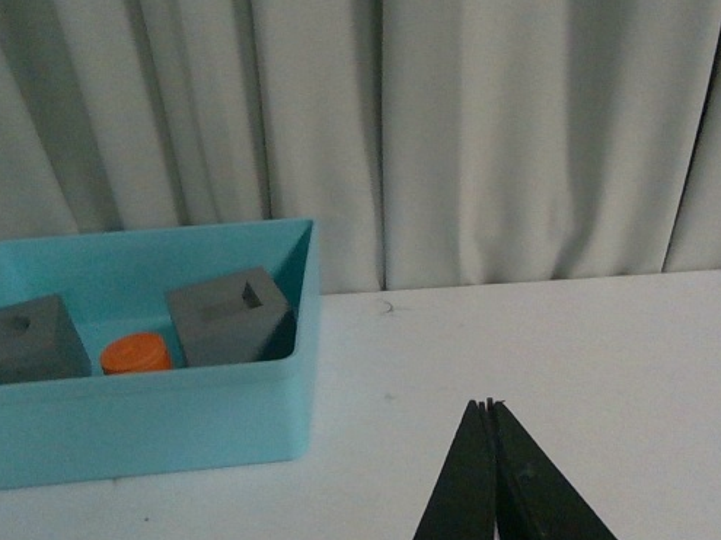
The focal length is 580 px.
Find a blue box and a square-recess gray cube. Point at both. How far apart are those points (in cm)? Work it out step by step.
Blue box: at (41, 433), depth ≈ 39.7 cm
Square-recess gray cube: at (232, 319), depth ≈ 46.4 cm
Offset across the image ≈ 13.4 cm
Depth offset = 46.4 - 39.7 = 6.7 cm
Straight-line distance = √(offset across the image² + depth offset²) = √(13.4² + 6.7²) = 15.0 cm
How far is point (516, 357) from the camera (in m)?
0.549
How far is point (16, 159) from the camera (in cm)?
54.2
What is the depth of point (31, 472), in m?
0.419
